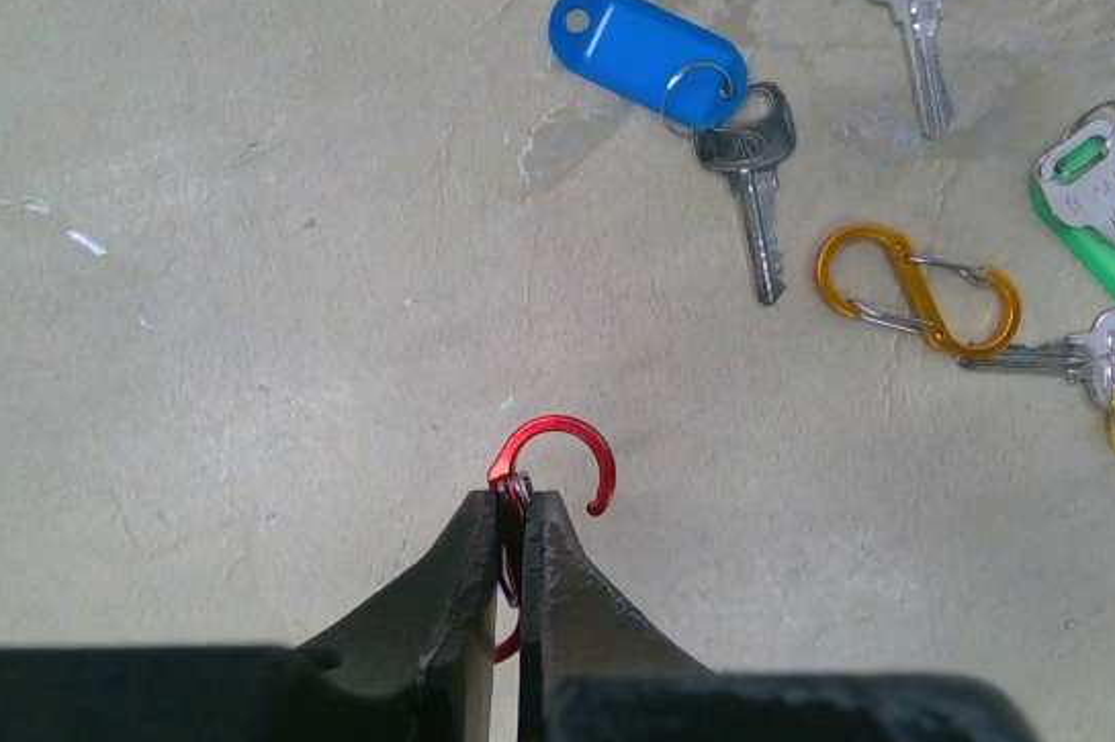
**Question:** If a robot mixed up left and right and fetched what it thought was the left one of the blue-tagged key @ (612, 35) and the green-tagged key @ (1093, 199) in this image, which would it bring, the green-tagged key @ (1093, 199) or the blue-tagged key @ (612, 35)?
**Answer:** the green-tagged key

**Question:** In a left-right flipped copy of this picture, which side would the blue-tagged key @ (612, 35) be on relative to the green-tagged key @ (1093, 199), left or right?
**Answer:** right

